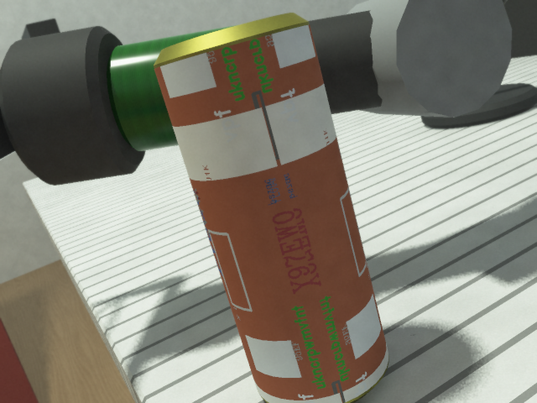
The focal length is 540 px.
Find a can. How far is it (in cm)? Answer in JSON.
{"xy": [277, 207], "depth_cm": 16.7}
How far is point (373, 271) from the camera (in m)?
0.289
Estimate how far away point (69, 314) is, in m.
2.379
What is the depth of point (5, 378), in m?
1.478
